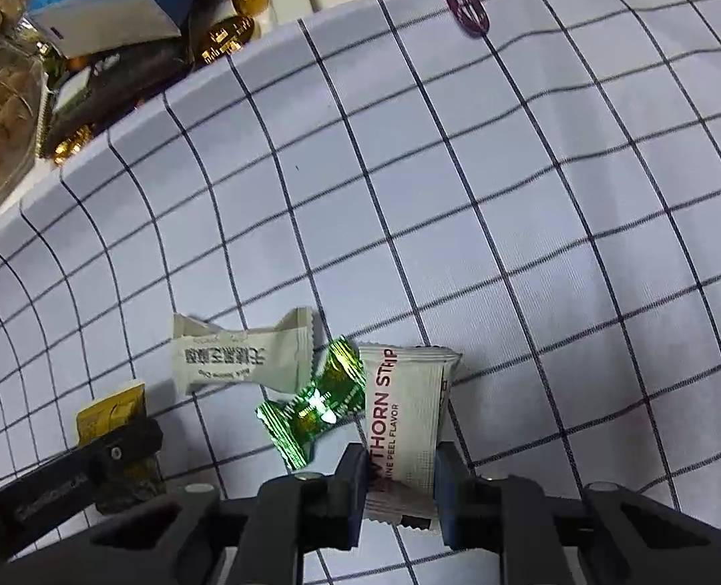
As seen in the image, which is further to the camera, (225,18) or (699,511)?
(225,18)

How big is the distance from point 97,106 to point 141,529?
295 millimetres

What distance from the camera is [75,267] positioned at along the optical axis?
28.5cm

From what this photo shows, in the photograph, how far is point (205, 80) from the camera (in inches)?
9.40

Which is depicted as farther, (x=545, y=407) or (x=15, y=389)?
(x=15, y=389)

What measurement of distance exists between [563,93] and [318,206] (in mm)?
128

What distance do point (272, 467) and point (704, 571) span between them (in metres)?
0.204

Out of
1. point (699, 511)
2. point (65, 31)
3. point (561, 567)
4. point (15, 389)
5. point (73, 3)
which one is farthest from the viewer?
point (15, 389)

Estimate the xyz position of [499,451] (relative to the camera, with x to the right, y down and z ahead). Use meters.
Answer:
(0.057, 0.066, 0.193)

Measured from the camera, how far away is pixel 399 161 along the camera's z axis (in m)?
0.229

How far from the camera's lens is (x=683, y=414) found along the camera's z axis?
16.9 cm

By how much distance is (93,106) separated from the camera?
278 mm

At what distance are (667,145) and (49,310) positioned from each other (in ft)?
1.227

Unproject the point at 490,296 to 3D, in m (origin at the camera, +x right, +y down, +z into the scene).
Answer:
(0.055, 0.001, 0.206)

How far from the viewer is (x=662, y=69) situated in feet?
0.634

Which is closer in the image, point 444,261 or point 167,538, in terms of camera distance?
point 167,538

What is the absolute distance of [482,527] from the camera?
0.084 metres

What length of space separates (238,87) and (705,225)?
9.29 inches

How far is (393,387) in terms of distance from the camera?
0.142 meters

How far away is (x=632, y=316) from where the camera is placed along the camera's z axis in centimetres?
18.3

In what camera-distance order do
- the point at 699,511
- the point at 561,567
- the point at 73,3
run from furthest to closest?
the point at 73,3 → the point at 699,511 → the point at 561,567

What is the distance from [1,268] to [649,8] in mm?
429

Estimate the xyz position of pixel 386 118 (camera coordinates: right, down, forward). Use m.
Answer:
(0.012, -0.086, 0.235)
